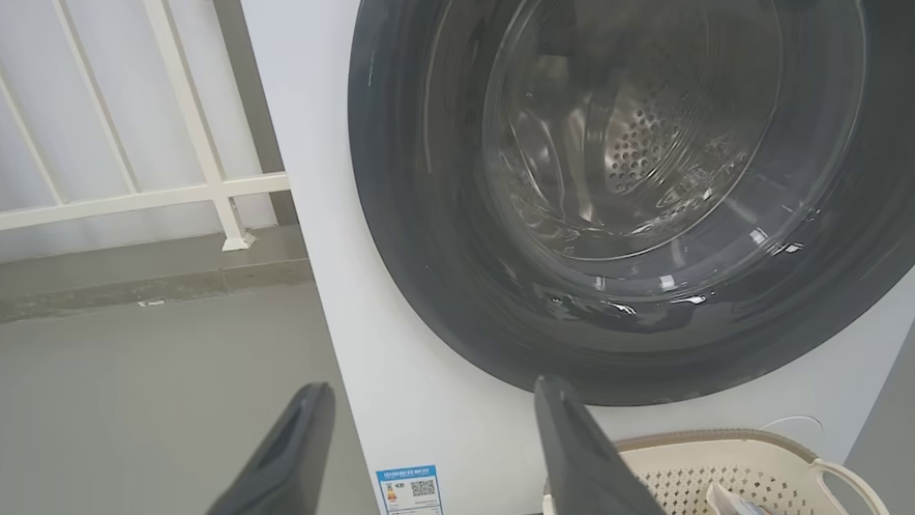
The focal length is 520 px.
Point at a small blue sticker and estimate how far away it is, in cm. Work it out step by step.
Pixel: (410, 486)
Endpoints: (383, 501), (438, 493)
Span in pixels = √((438 − 383)² + (501 − 493)²) = 56 px
Actual span ≈ 6.3 cm
Distance = focal length × actual span ÷ span in pixels = 520 × 6.3 ÷ 56 = 58.5 cm
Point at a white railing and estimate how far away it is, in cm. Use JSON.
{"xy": [216, 191], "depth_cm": 103.0}
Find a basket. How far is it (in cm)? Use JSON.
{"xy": [764, 467], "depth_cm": 54.0}
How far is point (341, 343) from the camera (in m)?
0.464
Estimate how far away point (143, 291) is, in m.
1.086
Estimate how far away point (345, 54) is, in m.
0.342
